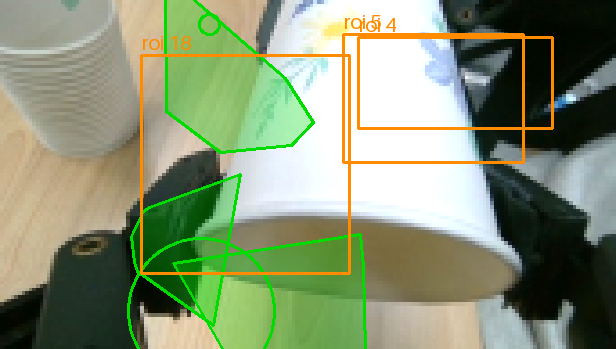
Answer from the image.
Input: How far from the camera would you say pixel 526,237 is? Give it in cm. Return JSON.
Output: {"answer_cm": 7.4}
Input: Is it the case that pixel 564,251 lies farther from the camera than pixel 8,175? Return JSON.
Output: {"answer": false}
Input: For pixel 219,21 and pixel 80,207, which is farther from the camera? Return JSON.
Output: {"answer": "pixel 219,21"}
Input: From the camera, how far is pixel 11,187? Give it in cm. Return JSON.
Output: {"answer_cm": 21.9}
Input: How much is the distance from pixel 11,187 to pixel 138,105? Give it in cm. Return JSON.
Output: {"answer_cm": 9.8}
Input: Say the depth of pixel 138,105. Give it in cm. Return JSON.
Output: {"answer_cm": 25.9}
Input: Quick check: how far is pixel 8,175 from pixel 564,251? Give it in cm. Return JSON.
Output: {"answer_cm": 29.4}
